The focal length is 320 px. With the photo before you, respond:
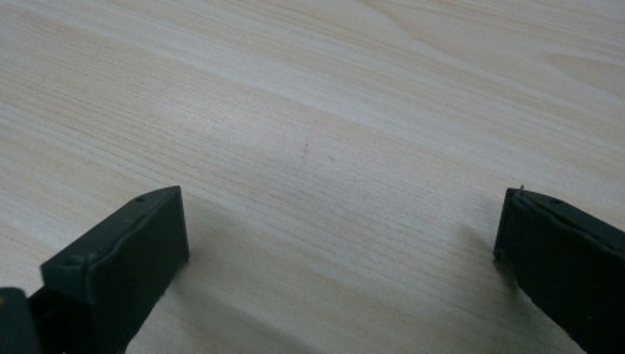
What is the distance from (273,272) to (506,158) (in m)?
0.09

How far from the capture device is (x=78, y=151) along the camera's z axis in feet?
0.38

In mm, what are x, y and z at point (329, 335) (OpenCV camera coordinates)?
(5, 45, 91)

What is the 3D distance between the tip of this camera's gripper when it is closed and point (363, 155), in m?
0.02

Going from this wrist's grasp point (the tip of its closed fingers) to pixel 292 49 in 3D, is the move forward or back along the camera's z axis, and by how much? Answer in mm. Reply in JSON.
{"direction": "forward", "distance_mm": 27}

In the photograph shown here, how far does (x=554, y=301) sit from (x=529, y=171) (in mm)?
58

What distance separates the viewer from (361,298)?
0.313 feet

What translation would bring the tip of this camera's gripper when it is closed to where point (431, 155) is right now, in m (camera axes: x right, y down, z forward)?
(0.034, -0.014, 0.004)

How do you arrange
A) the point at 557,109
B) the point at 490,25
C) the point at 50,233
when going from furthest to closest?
the point at 490,25 → the point at 557,109 → the point at 50,233

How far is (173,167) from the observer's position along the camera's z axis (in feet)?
0.38

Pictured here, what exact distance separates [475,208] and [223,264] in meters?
0.09

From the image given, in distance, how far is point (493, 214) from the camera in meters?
0.11

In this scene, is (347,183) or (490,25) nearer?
(347,183)

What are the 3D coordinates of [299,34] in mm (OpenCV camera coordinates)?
(-5, -64, 143)

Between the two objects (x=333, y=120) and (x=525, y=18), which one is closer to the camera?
(x=333, y=120)

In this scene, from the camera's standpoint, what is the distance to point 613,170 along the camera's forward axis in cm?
11.4

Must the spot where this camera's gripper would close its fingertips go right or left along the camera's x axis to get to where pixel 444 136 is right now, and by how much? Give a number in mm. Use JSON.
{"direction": "right", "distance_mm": 41}

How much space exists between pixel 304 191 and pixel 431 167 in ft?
0.15

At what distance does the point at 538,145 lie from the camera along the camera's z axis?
0.12 meters

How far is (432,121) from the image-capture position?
4.84 inches

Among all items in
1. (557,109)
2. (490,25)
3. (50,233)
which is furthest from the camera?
(490,25)

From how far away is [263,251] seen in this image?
0.333ft

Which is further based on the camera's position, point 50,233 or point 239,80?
point 239,80

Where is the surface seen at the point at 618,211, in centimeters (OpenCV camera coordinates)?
(10.3, 1.2, 10.7)

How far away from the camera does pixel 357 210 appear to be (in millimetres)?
107

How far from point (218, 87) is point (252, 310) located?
0.09 metres

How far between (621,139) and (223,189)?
0.15 metres
